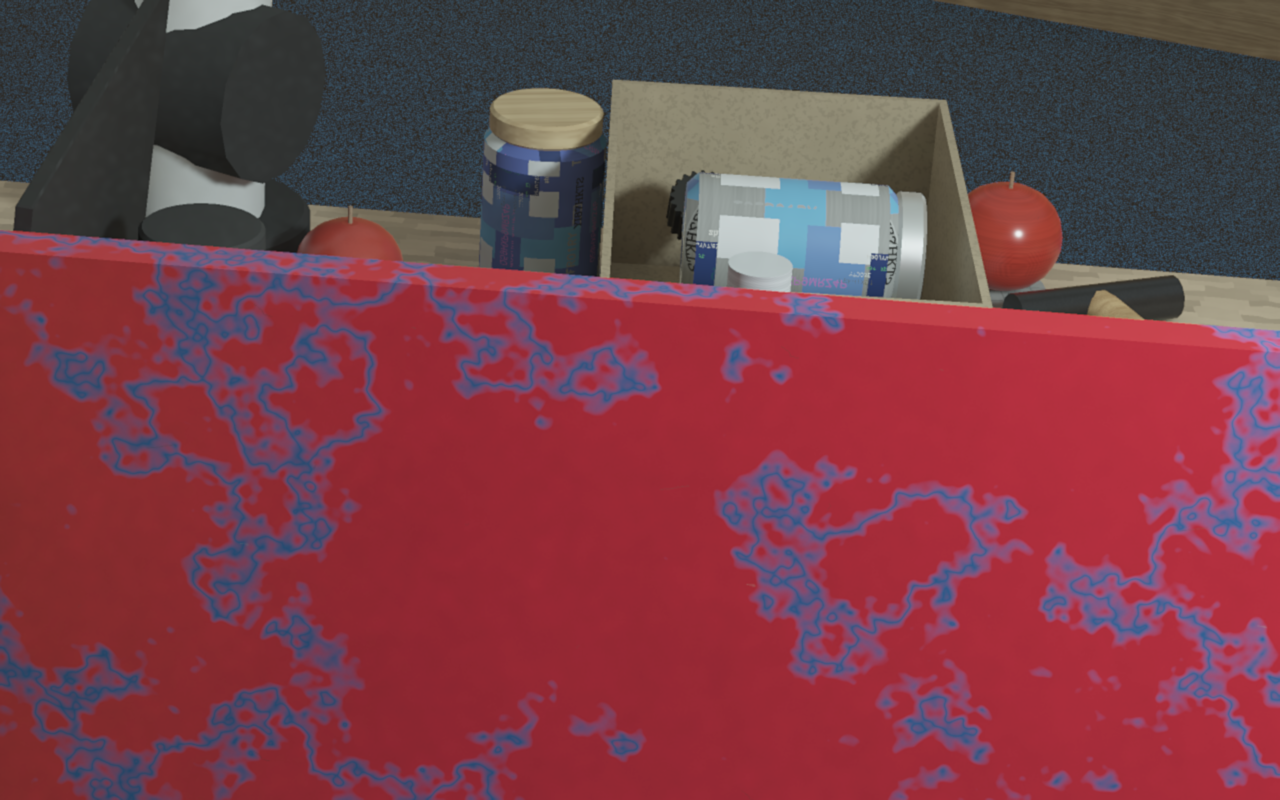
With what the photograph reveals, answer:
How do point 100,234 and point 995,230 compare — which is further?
point 995,230

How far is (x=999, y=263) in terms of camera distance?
1.807m

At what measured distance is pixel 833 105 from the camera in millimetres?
1789

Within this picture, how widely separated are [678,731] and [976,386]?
7.60 inches

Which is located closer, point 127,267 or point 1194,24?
point 127,267

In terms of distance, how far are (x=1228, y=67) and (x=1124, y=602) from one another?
129.28 inches

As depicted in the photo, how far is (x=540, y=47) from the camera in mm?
4234

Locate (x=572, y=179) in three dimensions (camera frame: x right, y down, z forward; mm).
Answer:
(-39, -128, 1737)

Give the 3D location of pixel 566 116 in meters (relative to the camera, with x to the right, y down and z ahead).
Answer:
(-0.043, -0.165, 1.739)

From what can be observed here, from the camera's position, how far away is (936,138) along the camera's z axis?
1.791 m

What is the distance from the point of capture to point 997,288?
5.991 ft

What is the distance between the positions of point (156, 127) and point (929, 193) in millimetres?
463

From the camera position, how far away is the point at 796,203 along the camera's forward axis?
157.6 centimetres

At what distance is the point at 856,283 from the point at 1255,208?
7.808 feet

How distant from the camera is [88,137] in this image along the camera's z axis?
145.4 cm

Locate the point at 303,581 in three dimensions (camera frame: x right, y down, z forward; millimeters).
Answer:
(-133, 72, 1186)

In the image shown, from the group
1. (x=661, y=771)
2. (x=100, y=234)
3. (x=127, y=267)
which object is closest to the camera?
(x=127, y=267)

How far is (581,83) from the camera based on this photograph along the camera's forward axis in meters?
4.114

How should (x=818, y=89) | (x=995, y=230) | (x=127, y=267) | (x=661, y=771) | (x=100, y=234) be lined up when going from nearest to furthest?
(x=127, y=267) → (x=661, y=771) → (x=100, y=234) → (x=995, y=230) → (x=818, y=89)

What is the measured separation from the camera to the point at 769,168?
1.808 metres

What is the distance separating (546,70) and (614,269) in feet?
7.734

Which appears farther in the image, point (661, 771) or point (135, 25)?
point (135, 25)

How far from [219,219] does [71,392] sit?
1.321ft
